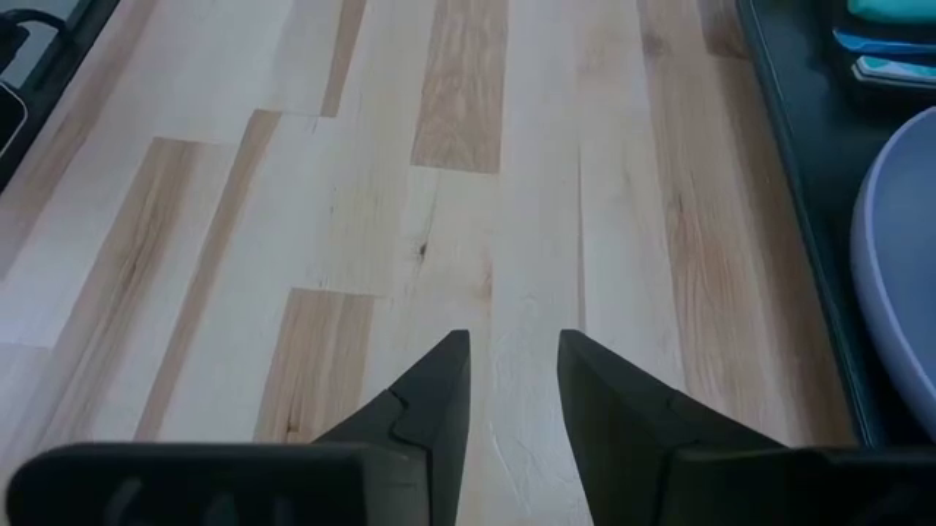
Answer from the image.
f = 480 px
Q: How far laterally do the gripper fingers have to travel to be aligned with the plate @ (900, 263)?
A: 199 mm right
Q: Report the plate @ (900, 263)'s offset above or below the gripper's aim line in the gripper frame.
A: 24 mm down
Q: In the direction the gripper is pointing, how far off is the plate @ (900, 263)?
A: around 120 mm
